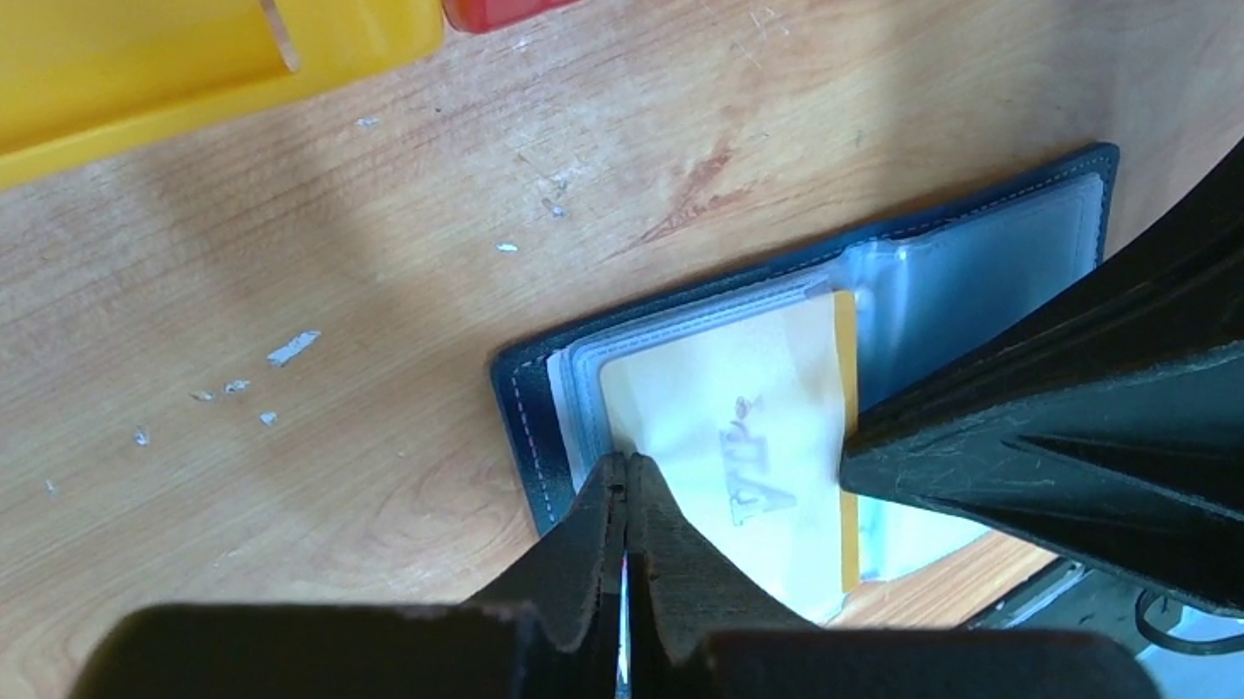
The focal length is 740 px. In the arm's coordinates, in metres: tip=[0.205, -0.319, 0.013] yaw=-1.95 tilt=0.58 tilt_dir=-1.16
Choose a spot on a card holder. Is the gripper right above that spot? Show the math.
Card holder: pixel (955, 267)
Spot straight below the gripper: (611, 450)
Gap right in the image ≈ 0.080 m
Gap up in the image ≈ 0.033 m
Image right, in the arm's axes = (cos(yaw), sin(yaw)) = (cos(-1.95), sin(-1.95)) = (-0.370, -0.929)
Image up, in the arm's axes = (-sin(yaw), cos(yaw)) = (0.929, -0.370)
Move = gap right × image right + gap up × image up = 0.080 × (-0.370, -0.929) + 0.033 × (0.929, -0.370) = (0.001, -0.087) m
Target = tip + move = (0.205, -0.319) + (0.001, -0.087) = (0.206, -0.406) m
Length of the move = √(0.001² + (-0.087)²) = 0.087 m
Lined up (within 0.02 m)? 0.087 ≥ 0.02, so no
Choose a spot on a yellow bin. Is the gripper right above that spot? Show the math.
Yellow bin: pixel (65, 60)
Spot straight below the gripper: (611, 450)
Gap right in the image ≈ -0.067 m
Gap up in the image ≈ 0.080 m
Image right, in the arm's axes = (cos(yaw), sin(yaw)) = (cos(-1.95), sin(-1.95)) = (-0.370, -0.929)
Image up, in the arm's axes = (-sin(yaw), cos(yaw)) = (0.929, -0.370)
Move = gap right × image right + gap up × image up = -0.067 × (-0.370, -0.929) + 0.080 × (0.929, -0.370) = (0.099, 0.033) m
Target = tip + move = (0.205, -0.319) + (0.099, 0.033) = (0.304, -0.286) m
Length of the move = √(0.099² + 0.033²) = 0.104 m
Lined up (within 0.02 m)? 0.104 ≥ 0.02, so no
